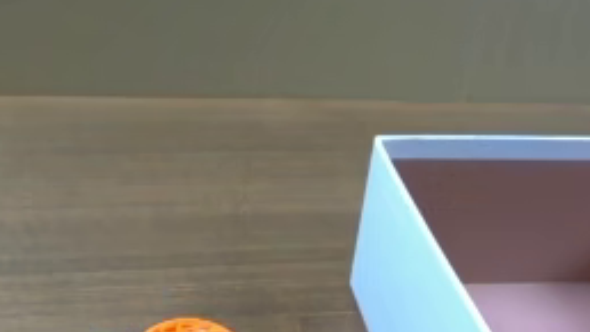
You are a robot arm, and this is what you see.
- range delta the spot at (584, 122) minus the spot at (517, 271): 224 millimetres.
- lens-to-spot at (24, 26) distance: 582 millimetres.
- depth offset the spot at (21, 239) relative to the spot at (3, 328): 67 millimetres.
- depth of the spot at (362, 296): 398 millimetres.
- the spot at (508, 298) depth: 423 millimetres.
